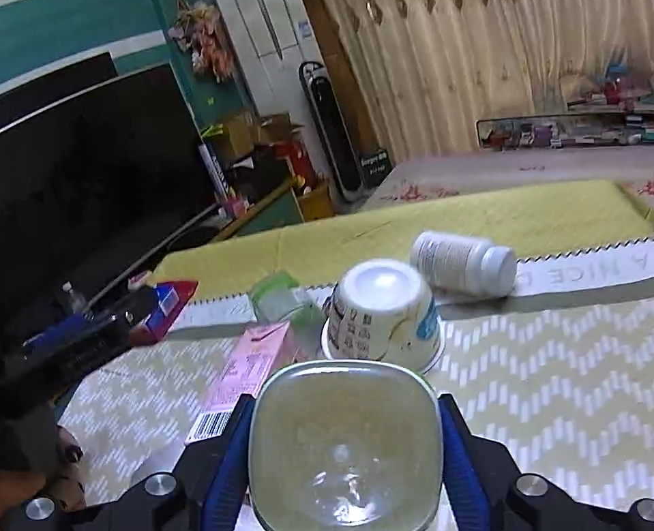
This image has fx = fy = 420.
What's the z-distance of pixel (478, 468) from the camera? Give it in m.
0.074
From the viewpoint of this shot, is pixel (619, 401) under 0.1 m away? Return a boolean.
false
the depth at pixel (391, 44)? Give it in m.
2.570
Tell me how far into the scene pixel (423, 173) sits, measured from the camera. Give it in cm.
232.4
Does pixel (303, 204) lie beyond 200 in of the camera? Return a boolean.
false
